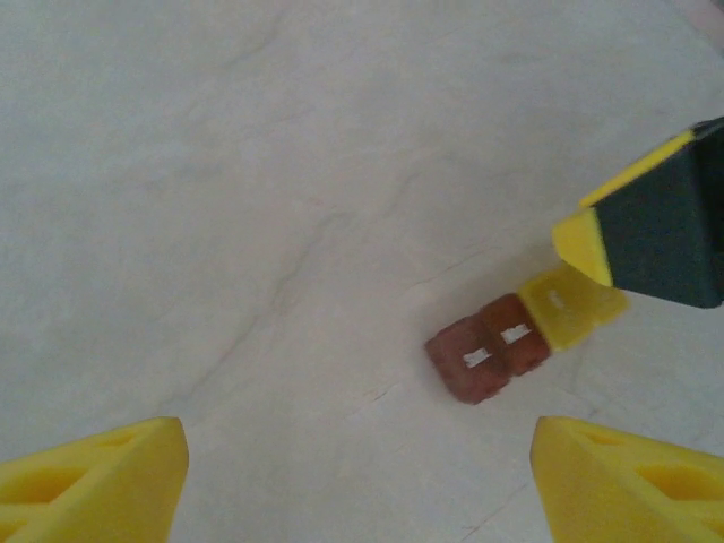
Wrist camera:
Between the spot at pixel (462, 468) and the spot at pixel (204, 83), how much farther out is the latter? 4.1cm.
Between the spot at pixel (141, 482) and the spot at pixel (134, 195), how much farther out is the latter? 16.5cm.
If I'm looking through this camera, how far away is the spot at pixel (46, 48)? 25.8cm.
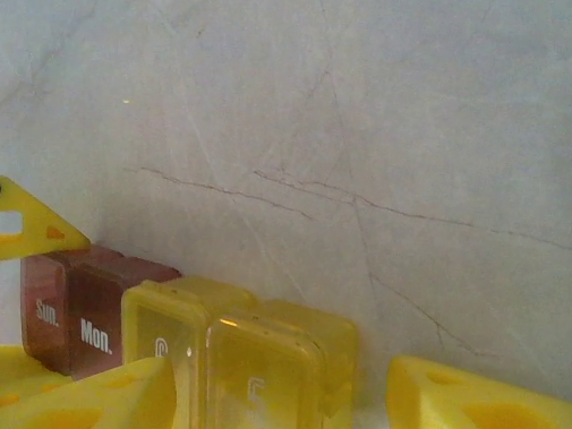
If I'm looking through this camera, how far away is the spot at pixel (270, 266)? 11.7cm.
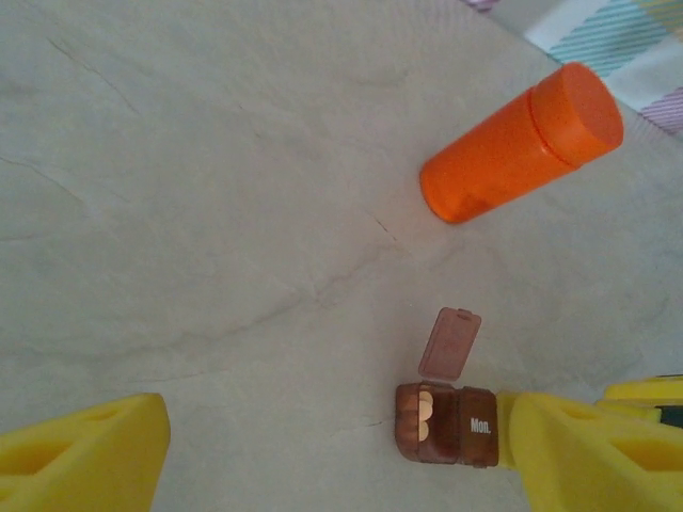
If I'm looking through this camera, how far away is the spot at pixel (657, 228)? 45.8cm.
